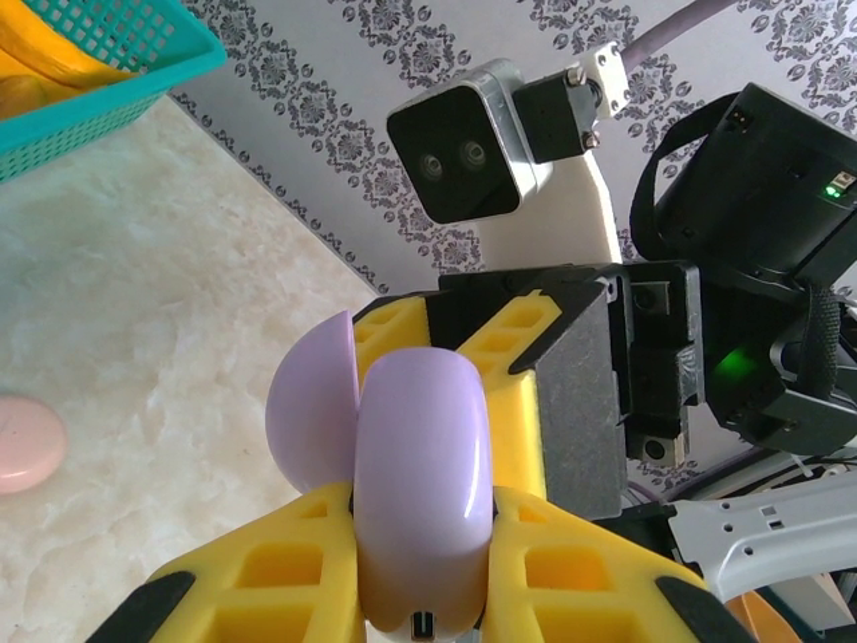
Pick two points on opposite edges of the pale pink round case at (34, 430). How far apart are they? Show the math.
Physical size ≈ 4.4 cm
Endpoints: (34, 398), (34, 486)
Size in pixels = 486 - 398 = 88 px
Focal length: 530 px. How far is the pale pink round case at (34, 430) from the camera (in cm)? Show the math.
Distance from the camera = focal length * physical size / size in pixels = 530 * 4.4 / 88 = 26.5 cm
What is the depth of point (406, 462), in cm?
7.1
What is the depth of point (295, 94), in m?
0.604
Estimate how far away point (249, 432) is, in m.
0.372
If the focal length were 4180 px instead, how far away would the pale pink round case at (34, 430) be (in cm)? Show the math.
Distance from the camera = focal length * physical size / size in pixels = 4180 * 4.4 / 88 = 209.0 cm
